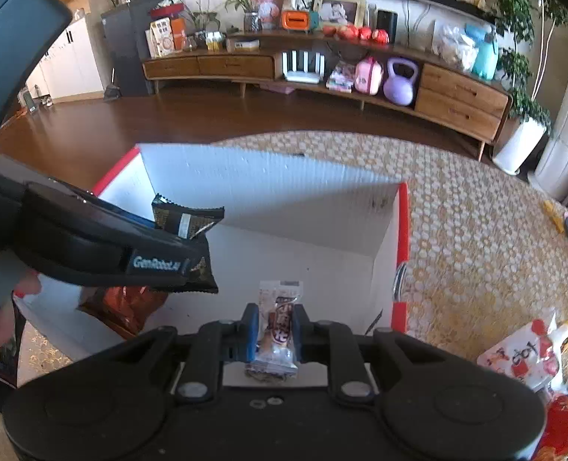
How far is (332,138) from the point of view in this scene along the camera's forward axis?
462 mm

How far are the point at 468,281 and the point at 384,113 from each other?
158.2 cm

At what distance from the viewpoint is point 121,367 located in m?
0.06

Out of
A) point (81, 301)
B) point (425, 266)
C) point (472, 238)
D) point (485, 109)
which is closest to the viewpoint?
point (81, 301)

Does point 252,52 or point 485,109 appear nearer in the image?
point 485,109

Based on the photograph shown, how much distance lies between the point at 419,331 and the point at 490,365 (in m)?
0.09

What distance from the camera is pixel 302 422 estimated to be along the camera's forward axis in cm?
4.5

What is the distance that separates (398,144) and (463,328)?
1.114 feet

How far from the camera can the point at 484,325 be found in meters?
0.23

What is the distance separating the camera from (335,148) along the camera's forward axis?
1.438 feet

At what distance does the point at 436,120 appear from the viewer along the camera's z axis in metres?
1.28

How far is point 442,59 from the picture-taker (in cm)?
113.1

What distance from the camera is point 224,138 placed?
1413 millimetres

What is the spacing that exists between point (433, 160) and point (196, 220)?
41.9cm

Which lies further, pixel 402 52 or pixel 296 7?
pixel 296 7

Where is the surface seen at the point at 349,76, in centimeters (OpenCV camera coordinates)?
(37.8, -88.2, 138.2)

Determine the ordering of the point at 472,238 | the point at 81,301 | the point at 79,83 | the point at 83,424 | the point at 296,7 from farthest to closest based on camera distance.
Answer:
the point at 79,83 > the point at 296,7 > the point at 472,238 > the point at 81,301 > the point at 83,424

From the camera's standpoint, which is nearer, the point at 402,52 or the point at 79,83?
the point at 402,52

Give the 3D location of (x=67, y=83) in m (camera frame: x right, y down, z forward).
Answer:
(-2.550, -1.822, 2.201)

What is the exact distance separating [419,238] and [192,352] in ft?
1.02

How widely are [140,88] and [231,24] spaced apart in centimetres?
94.9

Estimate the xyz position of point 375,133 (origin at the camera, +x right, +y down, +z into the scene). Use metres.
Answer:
(0.504, -0.541, 1.413)

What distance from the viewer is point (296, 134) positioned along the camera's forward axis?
468 mm
